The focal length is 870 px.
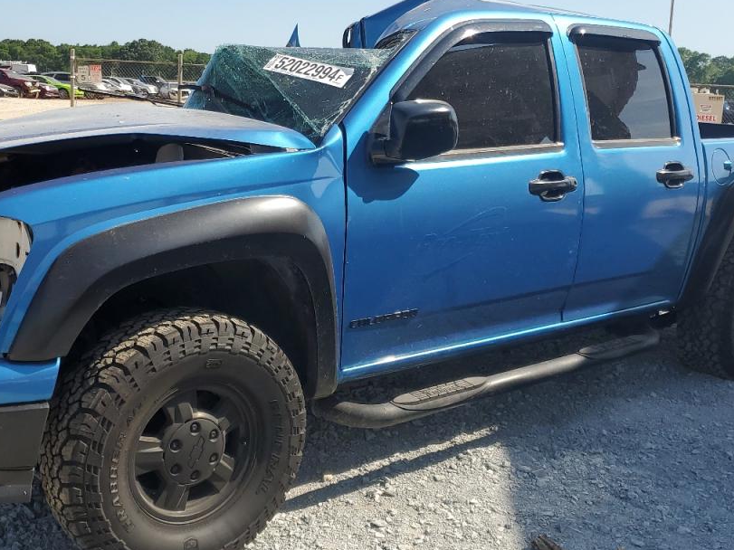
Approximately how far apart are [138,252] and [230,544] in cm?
107

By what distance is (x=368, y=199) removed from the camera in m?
3.17

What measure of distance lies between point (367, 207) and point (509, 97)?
3.23 feet

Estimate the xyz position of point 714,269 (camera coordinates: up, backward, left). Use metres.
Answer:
(0.03, -4.77, -1.86)

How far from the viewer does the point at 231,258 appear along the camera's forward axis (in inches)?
111

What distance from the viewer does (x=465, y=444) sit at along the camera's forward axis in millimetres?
4069

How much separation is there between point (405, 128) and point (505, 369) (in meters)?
1.87

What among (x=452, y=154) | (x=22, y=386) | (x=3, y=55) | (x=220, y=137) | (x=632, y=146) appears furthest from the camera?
(x=3, y=55)

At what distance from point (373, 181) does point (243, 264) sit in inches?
22.4

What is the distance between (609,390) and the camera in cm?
487

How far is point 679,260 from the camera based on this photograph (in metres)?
4.60

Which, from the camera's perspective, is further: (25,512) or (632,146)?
(632,146)

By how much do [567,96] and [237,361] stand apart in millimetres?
2032

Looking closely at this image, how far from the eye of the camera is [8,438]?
8.00 feet

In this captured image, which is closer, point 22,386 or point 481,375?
point 22,386

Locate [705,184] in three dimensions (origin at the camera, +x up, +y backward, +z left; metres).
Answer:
(0.47, -4.61, -1.75)

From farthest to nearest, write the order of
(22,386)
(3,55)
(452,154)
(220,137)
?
(3,55) → (452,154) → (220,137) → (22,386)

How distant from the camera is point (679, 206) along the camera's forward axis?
14.6ft

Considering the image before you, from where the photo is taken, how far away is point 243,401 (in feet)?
9.62

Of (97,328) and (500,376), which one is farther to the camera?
(500,376)

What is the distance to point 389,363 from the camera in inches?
135

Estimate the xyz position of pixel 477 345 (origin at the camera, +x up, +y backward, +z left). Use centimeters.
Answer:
(-30, -373, -47)

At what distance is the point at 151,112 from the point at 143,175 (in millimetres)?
900
